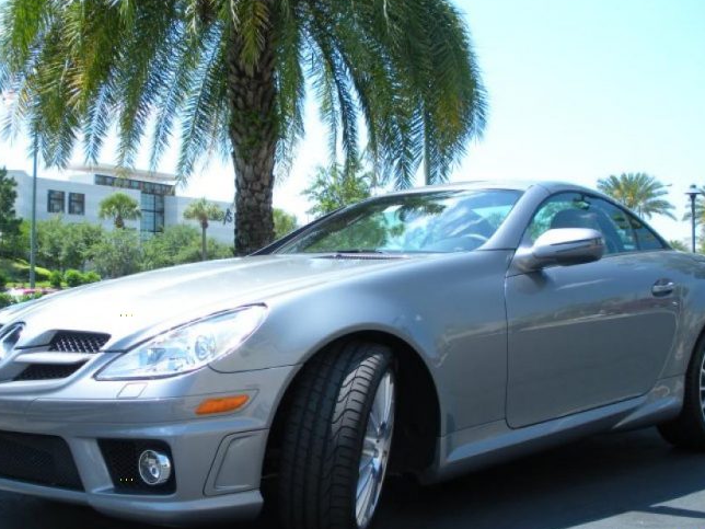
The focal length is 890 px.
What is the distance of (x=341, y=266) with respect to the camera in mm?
3627

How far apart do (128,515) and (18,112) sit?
8.62m

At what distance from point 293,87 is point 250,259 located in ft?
22.3

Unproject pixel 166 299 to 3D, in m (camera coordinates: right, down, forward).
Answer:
(-0.67, 0.13, 3.22)

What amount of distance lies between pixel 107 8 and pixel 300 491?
7429 mm

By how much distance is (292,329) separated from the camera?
9.88 ft

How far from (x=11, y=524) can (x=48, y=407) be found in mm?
943

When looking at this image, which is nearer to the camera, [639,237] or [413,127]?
[639,237]

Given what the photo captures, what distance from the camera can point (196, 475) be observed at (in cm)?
280

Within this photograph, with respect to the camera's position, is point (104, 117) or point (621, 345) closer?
point (621, 345)

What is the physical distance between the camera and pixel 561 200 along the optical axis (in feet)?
14.6

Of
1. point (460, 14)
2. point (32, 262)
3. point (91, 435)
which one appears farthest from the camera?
point (32, 262)

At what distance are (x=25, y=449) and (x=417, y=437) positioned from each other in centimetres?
144

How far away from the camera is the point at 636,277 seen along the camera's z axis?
443 centimetres

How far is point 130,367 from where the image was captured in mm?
2869

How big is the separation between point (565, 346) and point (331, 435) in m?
1.38

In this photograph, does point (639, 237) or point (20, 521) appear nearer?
point (20, 521)

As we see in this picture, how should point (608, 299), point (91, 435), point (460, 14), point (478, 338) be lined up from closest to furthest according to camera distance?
point (91, 435)
point (478, 338)
point (608, 299)
point (460, 14)

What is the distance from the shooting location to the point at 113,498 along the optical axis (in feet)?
9.28

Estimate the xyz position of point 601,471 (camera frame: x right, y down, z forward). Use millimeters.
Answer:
(1258, 1046, 4533)

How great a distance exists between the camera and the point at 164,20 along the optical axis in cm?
1013

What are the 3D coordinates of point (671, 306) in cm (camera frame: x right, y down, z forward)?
(163, 21, 458)

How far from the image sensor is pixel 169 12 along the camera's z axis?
33.1ft
